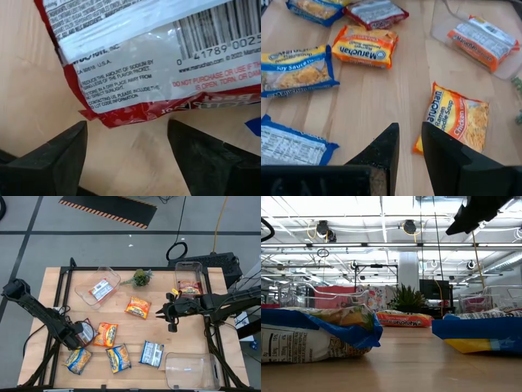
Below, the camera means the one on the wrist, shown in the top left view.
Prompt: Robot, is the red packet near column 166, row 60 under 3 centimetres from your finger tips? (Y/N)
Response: N

